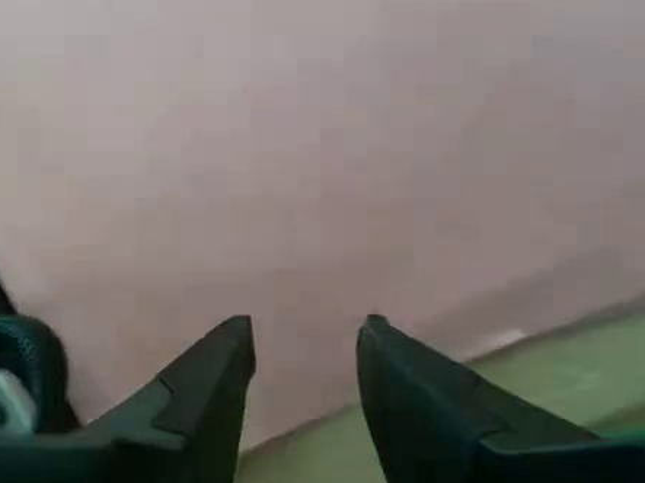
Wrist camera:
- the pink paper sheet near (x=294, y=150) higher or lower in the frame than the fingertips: higher
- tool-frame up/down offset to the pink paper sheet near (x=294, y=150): up 4 centimeters
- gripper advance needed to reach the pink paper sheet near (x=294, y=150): 2 centimeters
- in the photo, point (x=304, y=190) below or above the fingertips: above
